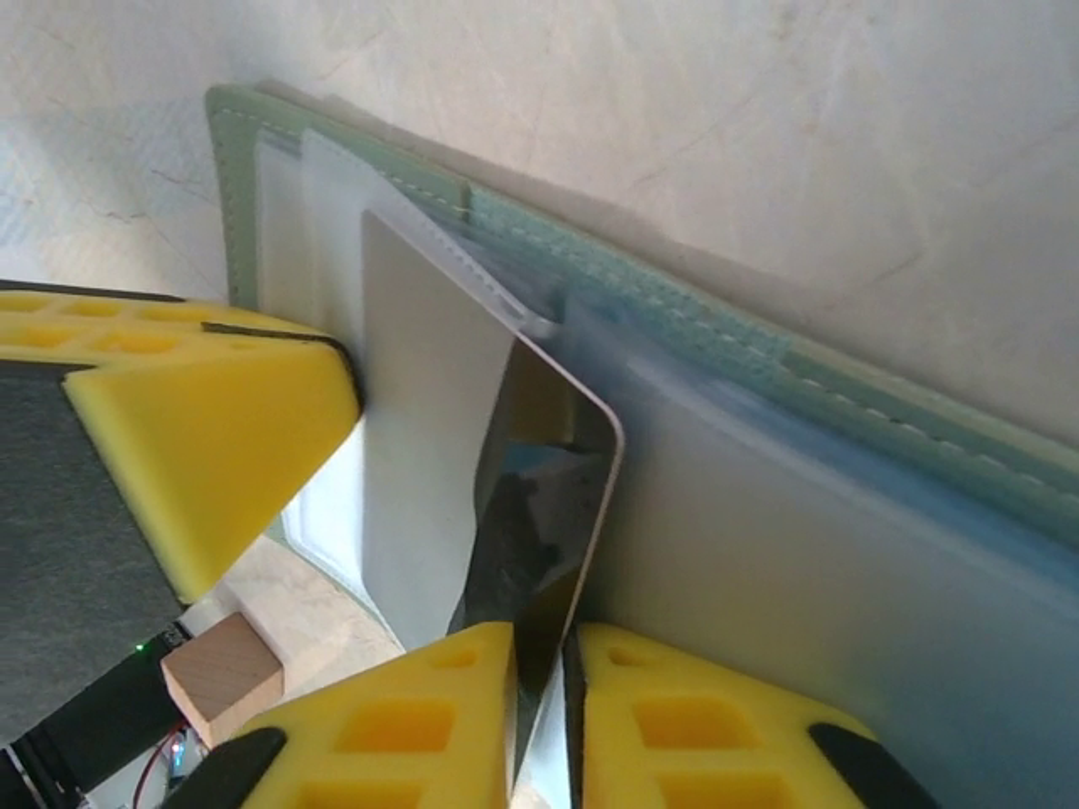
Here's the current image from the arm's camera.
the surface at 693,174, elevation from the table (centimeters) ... 0.0
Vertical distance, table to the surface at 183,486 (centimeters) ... 3.9
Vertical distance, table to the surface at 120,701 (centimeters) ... 3.8
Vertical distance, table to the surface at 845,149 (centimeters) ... 0.0
